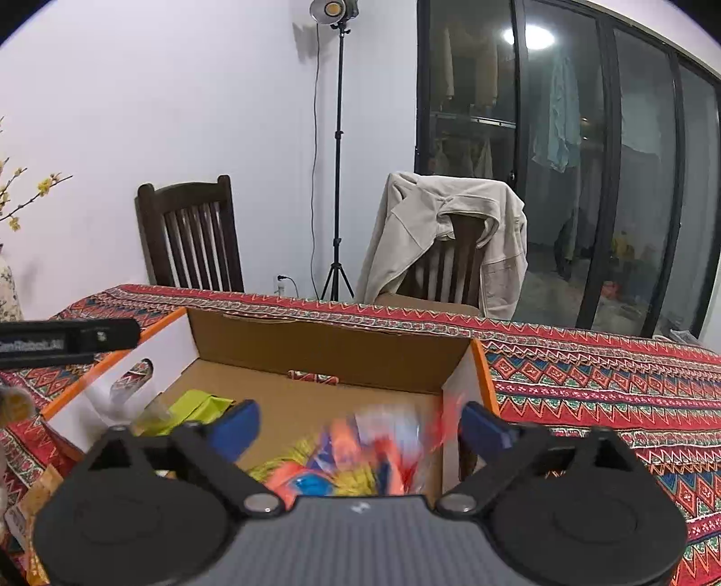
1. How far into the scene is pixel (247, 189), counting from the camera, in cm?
114.1
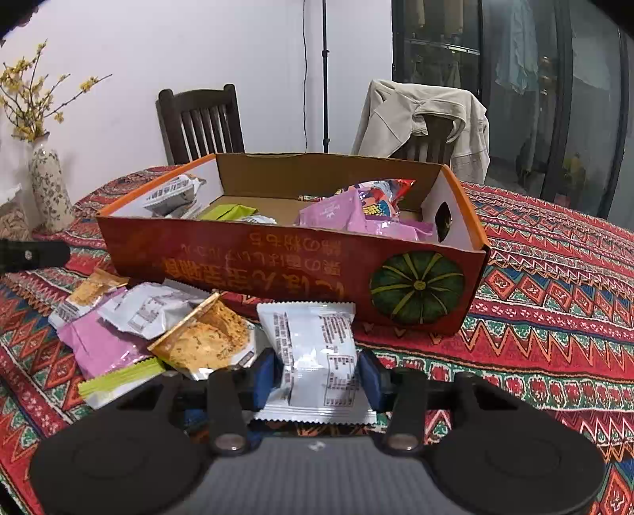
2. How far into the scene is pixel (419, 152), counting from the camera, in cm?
106.6
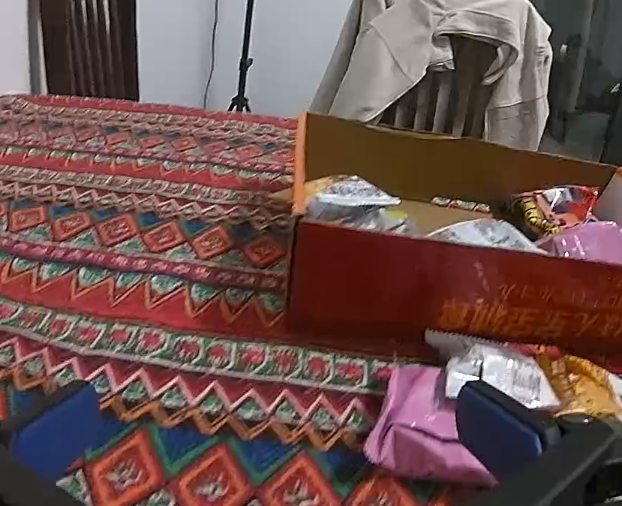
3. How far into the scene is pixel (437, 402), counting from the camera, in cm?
25.0
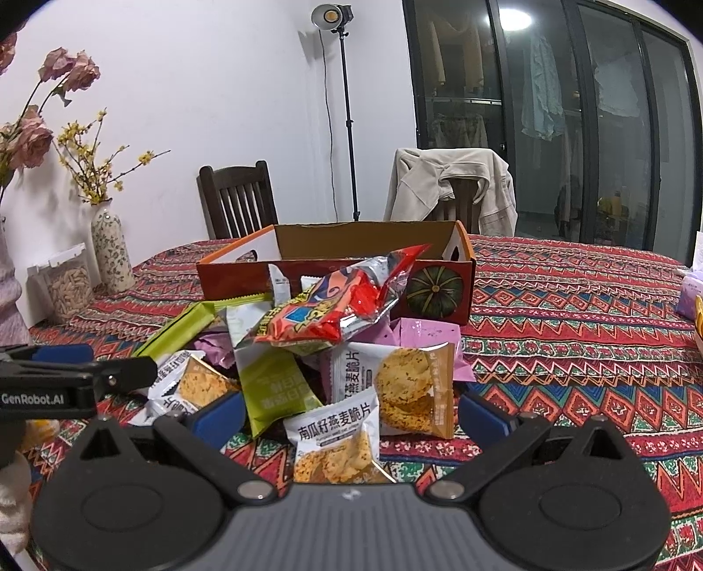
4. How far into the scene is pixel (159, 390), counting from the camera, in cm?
21.7
